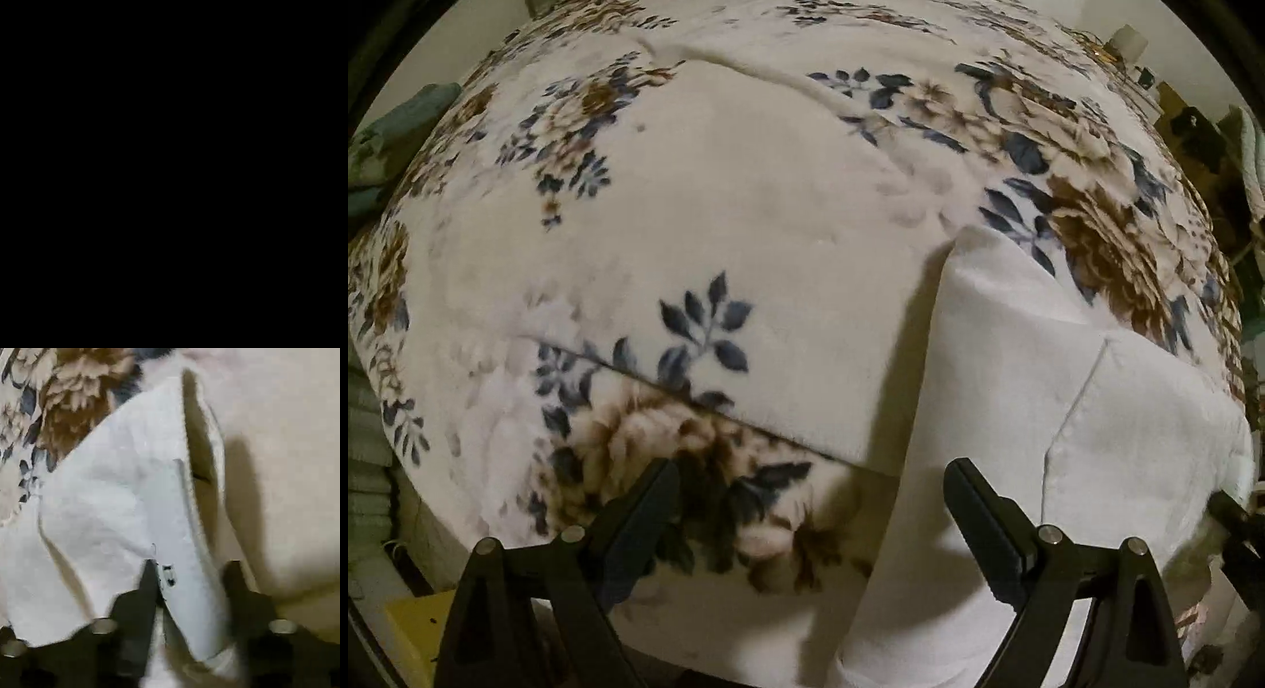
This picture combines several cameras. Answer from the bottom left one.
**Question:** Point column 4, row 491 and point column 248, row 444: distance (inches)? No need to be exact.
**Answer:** 15

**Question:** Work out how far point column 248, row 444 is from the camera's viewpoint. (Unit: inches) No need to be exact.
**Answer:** 6

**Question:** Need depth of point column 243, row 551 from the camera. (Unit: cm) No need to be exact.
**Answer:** 16

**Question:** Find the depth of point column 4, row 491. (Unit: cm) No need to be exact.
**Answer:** 39

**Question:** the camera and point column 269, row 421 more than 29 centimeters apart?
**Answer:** no

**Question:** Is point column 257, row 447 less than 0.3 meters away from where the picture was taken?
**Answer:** yes

